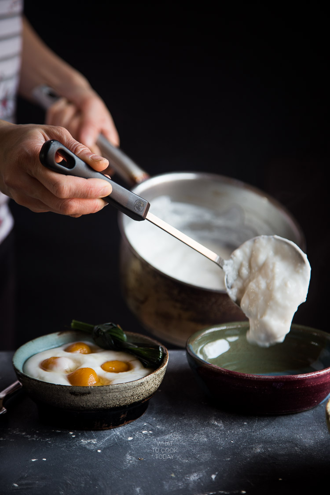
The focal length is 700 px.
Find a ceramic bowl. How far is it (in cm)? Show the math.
Position in the image: (87, 398)
Edges: (17, 377), (149, 398)
Size in pixels = sqrt((149 - 17)^2 + (398 - 377)^2) = 134 px
Real size: about 11.6 cm
Depth = focal length * real size / size in pixels = 700 * 11.6 / 134 = 60.6 cm
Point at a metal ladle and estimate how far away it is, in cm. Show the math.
Position in the image: (134, 203)
Edges: (39, 153), (305, 262)
Size in pixels = sqrt((305 - 39)^2 + (262 - 153)^2) = 287 px
Real size: about 25.4 cm
Depth = focal length * real size / size in pixels = 700 * 25.4 / 287 = 62.0 cm
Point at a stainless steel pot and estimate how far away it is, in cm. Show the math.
Position in the image: (164, 290)
Edges: (45, 86), (211, 325)
Size in pixels = sqrt((211 - 45)^2 + (325 - 86)^2) = 291 px
Real size: about 33.1 cm
Depth = focal length * real size / size in pixels = 700 * 33.1 / 291 = 79.6 cm
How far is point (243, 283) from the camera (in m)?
0.71
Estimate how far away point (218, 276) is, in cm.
83.4
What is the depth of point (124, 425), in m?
0.63
